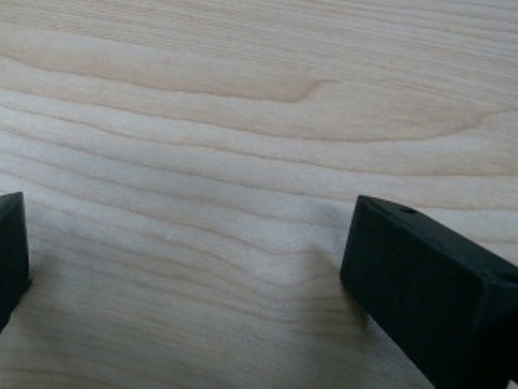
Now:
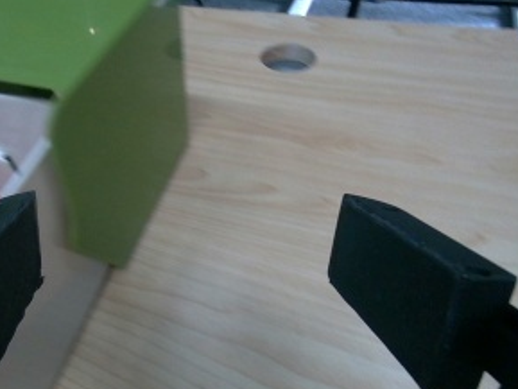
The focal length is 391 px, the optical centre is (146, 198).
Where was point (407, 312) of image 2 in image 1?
on the gripper
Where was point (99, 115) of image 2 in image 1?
out of view
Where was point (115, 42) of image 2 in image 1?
out of view
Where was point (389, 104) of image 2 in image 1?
out of view
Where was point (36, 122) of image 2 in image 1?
out of view
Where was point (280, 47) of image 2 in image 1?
out of view
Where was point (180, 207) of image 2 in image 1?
out of view
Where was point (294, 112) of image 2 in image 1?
out of view
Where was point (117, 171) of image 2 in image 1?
out of view
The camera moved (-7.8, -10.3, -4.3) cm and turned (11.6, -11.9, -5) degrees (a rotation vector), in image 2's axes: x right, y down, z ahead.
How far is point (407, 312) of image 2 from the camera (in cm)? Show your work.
Match in image 1: it moves with the camera, so can't triangulate
Depth ≈ 7.5 cm
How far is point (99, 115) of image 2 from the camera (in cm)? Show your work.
Match in image 1: out of view, so can't triangulate
Depth ≈ 16.6 cm
